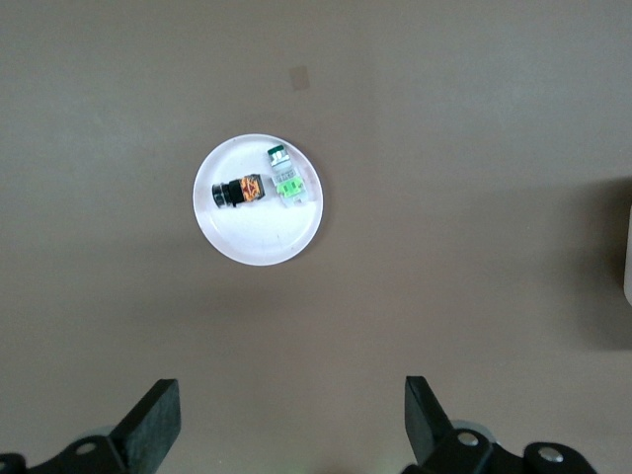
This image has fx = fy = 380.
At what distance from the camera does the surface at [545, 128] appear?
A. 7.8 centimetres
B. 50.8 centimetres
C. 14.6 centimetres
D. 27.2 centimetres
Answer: B. 50.8 centimetres
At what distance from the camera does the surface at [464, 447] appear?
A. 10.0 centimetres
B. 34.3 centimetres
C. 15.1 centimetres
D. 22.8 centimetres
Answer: A. 10.0 centimetres
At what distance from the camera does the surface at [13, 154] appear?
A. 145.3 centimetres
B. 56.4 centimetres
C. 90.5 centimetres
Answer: B. 56.4 centimetres
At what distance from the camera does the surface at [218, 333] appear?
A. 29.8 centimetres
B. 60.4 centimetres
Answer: B. 60.4 centimetres
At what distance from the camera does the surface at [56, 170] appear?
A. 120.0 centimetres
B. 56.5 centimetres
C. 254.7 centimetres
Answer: B. 56.5 centimetres
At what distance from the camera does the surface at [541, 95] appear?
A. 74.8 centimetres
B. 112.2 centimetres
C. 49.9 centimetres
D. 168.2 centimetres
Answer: C. 49.9 centimetres
